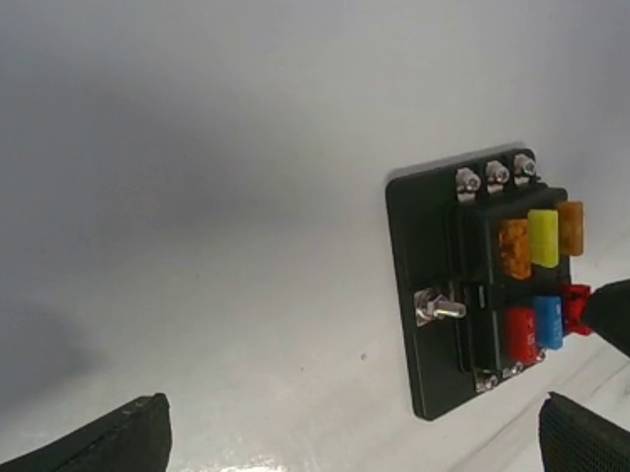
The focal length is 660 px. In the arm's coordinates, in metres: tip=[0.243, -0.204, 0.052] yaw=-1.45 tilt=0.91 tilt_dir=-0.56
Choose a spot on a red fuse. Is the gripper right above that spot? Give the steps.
Red fuse: pixel (523, 347)
Where the gripper would land: (241, 366)
Offset right in the image ~ 0.086 m
Offset up in the image ~ -0.003 m
Image right, in the arm's axes = (cos(yaw), sin(yaw)) = (cos(-1.45), sin(-1.45)) = (0.121, -0.993)
Image up, in the arm's axes = (-sin(yaw), cos(yaw)) = (0.993, 0.121)
Move = offset right * image right + offset up * image up = 0.086 * (0.121, -0.993) + (-0.003) * (0.993, 0.121) = (0.007, -0.086) m
Target = tip + move = (0.243, -0.204) + (0.007, -0.086) = (0.250, -0.290) m
Length of the move = sqrt(0.007**2 + (-0.086)**2) = 0.086 m
Lined up (within 0.02 m)? 0.086 >= 0.02, so no
